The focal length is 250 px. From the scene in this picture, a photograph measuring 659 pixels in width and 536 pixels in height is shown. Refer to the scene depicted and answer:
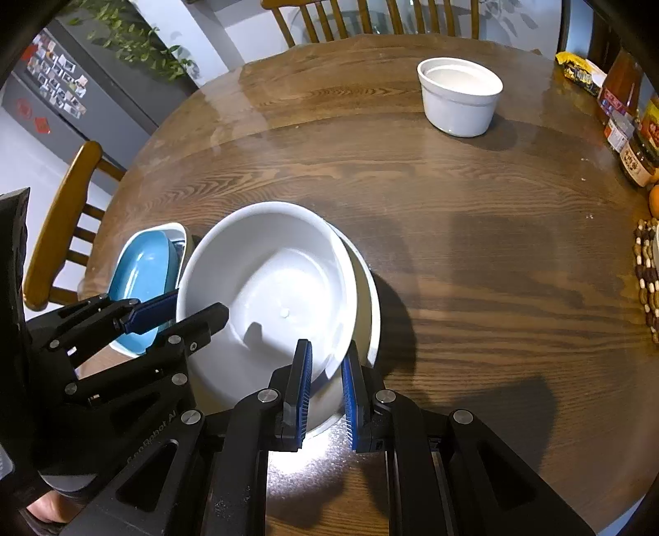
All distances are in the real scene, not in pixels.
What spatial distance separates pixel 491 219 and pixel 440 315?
0.092 metres

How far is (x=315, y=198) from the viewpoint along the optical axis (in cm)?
21.9

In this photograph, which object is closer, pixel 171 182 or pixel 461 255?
pixel 461 255

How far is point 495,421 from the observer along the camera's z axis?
127mm

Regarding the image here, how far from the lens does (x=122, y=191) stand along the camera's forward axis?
0.373 m

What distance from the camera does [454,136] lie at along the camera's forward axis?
0.202m

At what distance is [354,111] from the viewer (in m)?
0.247

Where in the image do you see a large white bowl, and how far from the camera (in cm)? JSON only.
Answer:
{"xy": [268, 288], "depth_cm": 17.1}

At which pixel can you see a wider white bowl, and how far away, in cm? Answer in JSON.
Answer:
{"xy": [368, 297], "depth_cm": 11.9}

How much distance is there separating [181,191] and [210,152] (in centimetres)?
6.9

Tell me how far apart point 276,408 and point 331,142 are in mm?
249

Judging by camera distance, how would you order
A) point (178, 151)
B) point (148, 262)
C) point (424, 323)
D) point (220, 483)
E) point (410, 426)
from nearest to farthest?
1. point (220, 483)
2. point (410, 426)
3. point (424, 323)
4. point (148, 262)
5. point (178, 151)

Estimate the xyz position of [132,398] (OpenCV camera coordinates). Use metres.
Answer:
(-0.075, 0.045, 0.068)

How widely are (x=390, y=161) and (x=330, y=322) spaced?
6.26 inches

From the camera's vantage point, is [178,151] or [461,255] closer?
[461,255]

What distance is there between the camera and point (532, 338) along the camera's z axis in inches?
5.34

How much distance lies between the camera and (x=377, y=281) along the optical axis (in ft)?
0.593

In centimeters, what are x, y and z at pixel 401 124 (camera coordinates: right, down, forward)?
(7.9, -16.6, 22.3)

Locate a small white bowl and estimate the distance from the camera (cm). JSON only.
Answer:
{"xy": [459, 96], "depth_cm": 14.8}

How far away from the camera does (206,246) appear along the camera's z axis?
14.6 centimetres
